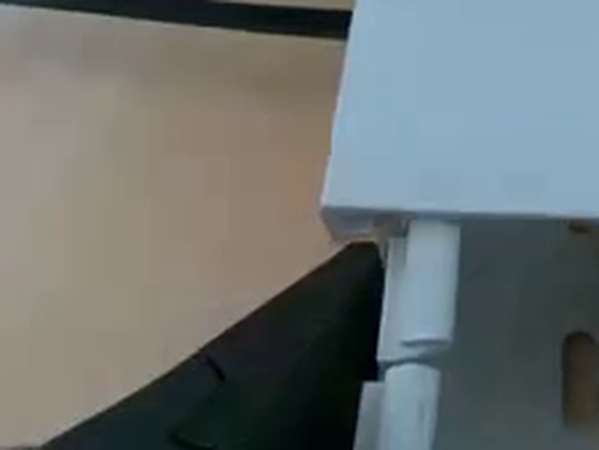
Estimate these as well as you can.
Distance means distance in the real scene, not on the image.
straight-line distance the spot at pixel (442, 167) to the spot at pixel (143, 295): 6.6 centimetres
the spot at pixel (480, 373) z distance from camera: 11.9 centimetres
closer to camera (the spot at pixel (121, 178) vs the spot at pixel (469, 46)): The spot at pixel (469, 46)
